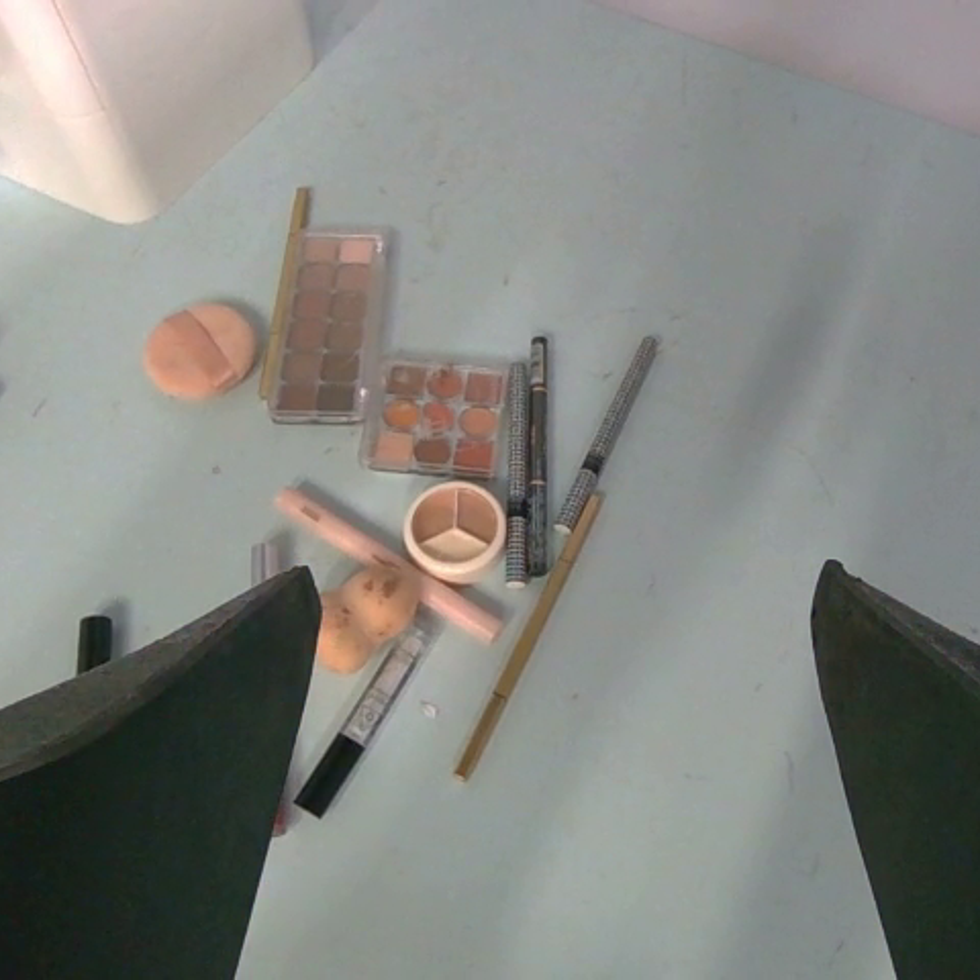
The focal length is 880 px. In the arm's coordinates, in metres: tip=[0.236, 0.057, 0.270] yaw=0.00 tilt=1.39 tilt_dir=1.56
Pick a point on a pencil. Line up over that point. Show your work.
Pencil: at (591, 511)
Spot straight below the gripper: (531, 820)
Gap right in the picture ≈ 0.027 m
Gap up in the picture ≈ 0.147 m
Picture right, in the arm's axes = (cos(yaw), sin(yaw)) = (cos(0.00), sin(0.00)) = (1.000, 0.000)
Picture up, in the arm's axes = (-sin(yaw), cos(yaw)) = (0.000, 1.000)
Move = gap right × picture right + gap up × picture up = 0.027 × (1.000, 0.000) + 0.147 × (0.000, 1.000) = (0.027, 0.147) m
Goal = tip + move = (0.236, 0.057) + (0.027, 0.147) = (0.263, 0.204) m
Distance to move = √(0.027² + 0.147²) = 0.149 m
Lined up before the move (within 0.02 m)? 0.149 ≥ 0.02, so no
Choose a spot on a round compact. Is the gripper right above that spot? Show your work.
Round compact: at (452, 529)
Spot straight below the gripper: (531, 820)
Gap right in the picture ≈ -0.041 m
Gap up in the picture ≈ 0.131 m
Picture right, in the arm's axes = (cos(yaw), sin(yaw)) = (cos(0.00), sin(0.00)) = (1.000, 0.000)
Picture up, in the arm's axes = (-sin(yaw), cos(yaw)) = (0.000, 1.000)
Move = gap right × picture right + gap up × picture up = -0.041 × (1.000, 0.000) + 0.131 × (0.000, 1.000) = (-0.041, 0.131) m
Goal = tip + move = (0.236, 0.057) + (-0.041, 0.131) = (0.195, 0.188) m
Distance to move = √((-0.041)² + 0.131²) = 0.137 m
Lined up (within 0.02 m)? 0.137 ≥ 0.02, so no
